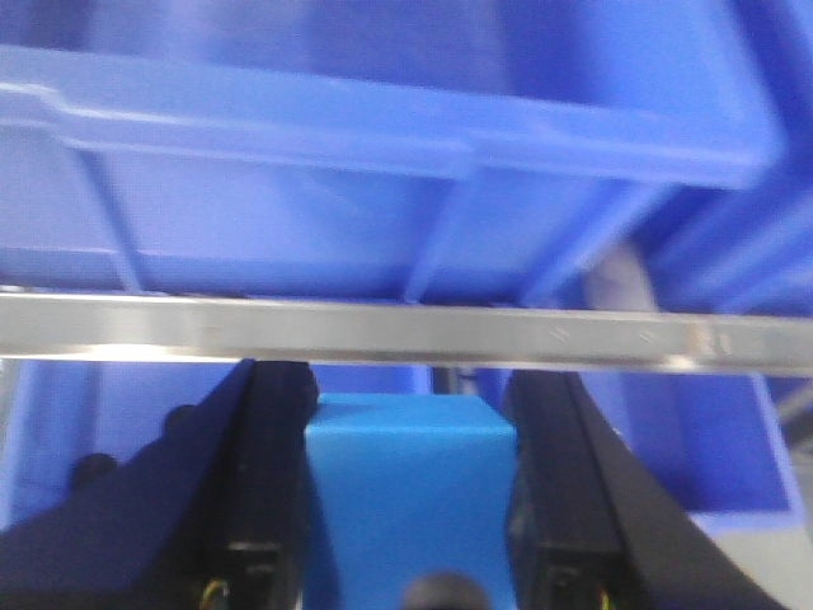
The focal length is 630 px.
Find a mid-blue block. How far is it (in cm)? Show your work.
Position in the image: (410, 494)
Opposite edges: (409, 394), (409, 583)
Span in pixels = 583 − 394 = 189 px
True span ≈ 3.0 cm
Depth = focal length × true span ÷ span in pixels = 630 × 3.0 ÷ 189 = 10.0 cm
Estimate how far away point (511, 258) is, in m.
0.324
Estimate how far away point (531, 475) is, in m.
0.086
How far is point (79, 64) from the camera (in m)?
0.178
